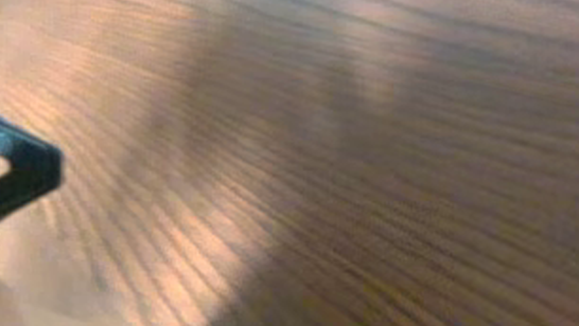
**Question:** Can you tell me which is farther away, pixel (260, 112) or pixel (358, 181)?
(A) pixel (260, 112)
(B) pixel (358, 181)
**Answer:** A

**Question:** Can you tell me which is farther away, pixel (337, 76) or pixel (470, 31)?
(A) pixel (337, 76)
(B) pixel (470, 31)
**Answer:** A

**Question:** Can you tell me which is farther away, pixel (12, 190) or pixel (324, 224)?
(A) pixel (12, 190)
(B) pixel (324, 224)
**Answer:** B

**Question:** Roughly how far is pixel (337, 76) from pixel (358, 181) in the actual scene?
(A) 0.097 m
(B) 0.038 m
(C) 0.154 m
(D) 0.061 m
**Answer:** D

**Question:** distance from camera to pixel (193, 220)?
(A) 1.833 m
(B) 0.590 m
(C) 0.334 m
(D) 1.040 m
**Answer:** C

